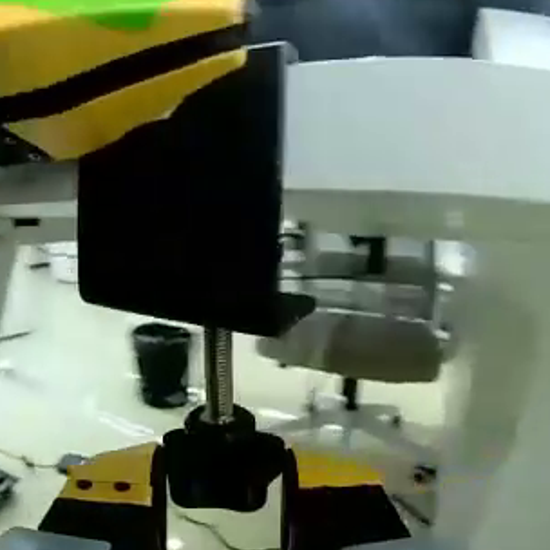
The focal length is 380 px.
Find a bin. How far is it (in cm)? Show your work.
Position in the image: (163, 362)
Edge pixels: (136, 365), (189, 365)
Size in pixels = 189 - 136 = 53 px
Actual size ≈ 19.8 cm
Depth = focal length · actual size / size in pixels = 380 · 19.8 / 53 = 142.0 cm
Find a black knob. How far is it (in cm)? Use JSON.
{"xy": [221, 462], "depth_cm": 9.3}
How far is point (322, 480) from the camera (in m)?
0.080
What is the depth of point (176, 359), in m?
1.356
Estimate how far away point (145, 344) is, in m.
1.346
